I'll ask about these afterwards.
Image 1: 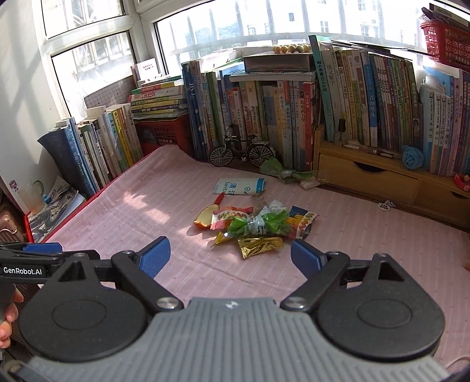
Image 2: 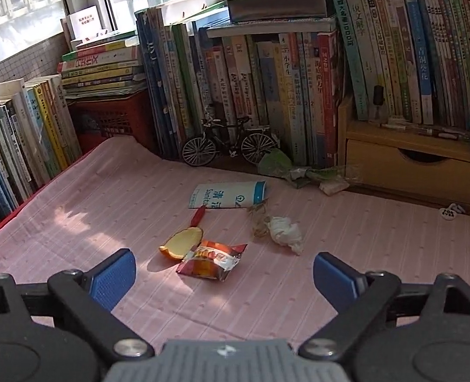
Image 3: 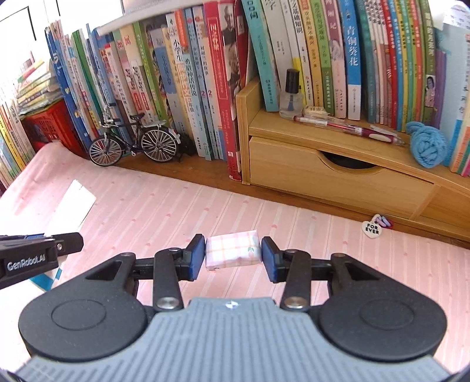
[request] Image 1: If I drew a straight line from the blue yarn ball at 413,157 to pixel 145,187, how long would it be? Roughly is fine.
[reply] 66 cm
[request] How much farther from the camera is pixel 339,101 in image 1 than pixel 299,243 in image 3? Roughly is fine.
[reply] 19 cm
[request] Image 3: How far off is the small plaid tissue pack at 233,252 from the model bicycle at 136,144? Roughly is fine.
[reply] 28 cm
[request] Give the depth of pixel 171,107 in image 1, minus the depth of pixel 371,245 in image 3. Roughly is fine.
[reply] 37 cm
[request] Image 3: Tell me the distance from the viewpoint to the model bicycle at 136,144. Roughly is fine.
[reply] 34 cm
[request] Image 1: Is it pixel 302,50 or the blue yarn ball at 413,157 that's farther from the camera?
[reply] pixel 302,50
